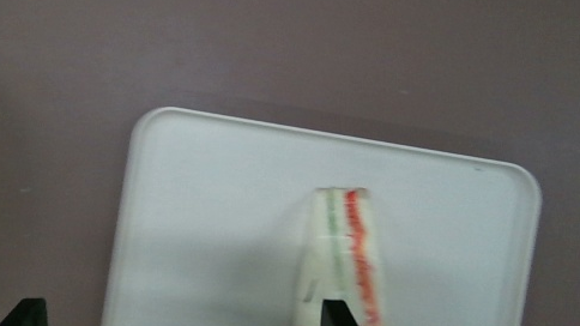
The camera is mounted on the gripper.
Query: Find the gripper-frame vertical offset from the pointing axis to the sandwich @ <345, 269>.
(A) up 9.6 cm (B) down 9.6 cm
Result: B
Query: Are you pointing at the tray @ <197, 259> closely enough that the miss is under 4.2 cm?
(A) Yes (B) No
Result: B
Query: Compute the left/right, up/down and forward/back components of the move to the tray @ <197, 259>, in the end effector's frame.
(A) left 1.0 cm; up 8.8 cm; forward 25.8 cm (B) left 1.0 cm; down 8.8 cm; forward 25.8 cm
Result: B
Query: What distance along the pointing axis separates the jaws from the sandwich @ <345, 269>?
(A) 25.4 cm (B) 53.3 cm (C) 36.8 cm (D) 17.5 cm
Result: A
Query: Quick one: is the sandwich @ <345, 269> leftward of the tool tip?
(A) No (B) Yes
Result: A
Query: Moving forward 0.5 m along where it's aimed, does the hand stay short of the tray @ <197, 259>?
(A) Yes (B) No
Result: B
